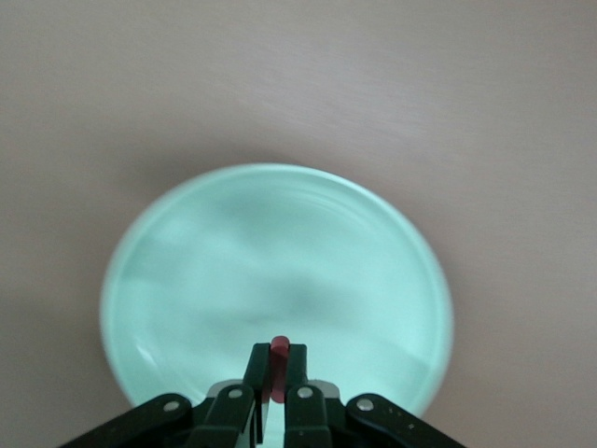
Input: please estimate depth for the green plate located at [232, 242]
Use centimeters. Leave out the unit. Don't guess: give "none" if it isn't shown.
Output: 21.7
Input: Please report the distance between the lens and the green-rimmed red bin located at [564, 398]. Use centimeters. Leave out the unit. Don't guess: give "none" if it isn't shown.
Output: none
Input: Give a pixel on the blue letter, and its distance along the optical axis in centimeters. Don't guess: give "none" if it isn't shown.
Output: none
